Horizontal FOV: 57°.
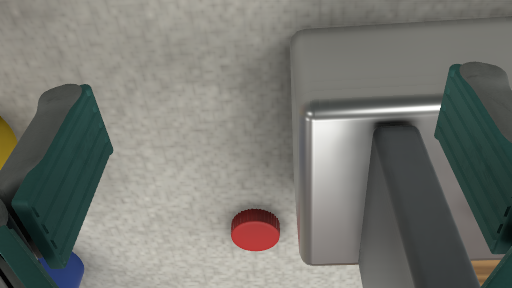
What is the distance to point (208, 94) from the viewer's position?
0.28 meters

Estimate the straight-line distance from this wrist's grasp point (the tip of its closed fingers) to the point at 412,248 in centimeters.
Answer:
6.8

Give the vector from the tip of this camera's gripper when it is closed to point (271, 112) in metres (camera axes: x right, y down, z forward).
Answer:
(0.006, -0.009, 0.153)

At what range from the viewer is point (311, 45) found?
23.9 cm

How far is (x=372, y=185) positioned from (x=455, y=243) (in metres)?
0.06

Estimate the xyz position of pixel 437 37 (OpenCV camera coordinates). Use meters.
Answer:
(0.090, -0.053, 0.236)

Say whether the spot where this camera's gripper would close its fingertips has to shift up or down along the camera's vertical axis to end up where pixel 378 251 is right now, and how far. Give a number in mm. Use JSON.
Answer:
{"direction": "down", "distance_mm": 57}

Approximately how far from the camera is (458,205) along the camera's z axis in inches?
9.40

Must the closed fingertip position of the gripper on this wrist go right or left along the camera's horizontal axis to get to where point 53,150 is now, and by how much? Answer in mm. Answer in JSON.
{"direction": "left", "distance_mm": 51}

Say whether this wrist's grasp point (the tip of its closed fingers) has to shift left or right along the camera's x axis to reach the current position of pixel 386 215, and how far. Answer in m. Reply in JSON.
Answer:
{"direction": "right", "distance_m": 0.047}

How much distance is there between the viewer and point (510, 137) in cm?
10.1

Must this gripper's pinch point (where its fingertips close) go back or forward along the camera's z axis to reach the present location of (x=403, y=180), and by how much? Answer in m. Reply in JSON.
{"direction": "forward", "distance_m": 0.042}

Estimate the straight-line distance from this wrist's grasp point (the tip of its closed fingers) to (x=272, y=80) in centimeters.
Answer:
14.1

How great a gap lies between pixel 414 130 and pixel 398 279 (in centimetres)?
6.4

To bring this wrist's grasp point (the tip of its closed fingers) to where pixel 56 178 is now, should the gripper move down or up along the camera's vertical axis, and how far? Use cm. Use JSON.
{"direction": "down", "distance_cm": 1.8}

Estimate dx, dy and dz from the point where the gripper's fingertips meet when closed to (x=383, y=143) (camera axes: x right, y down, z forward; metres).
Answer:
(0.049, 0.010, 0.059)

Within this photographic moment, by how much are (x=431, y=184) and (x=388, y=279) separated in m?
0.04

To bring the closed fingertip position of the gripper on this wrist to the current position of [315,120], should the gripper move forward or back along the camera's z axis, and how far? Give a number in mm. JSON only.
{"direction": "forward", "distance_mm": 68}

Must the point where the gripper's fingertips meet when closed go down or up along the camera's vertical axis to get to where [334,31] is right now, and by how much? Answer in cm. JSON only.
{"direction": "up", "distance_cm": 4.9}

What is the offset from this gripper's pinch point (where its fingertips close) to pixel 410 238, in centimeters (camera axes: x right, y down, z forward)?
(4.8, 4.2, 2.3)
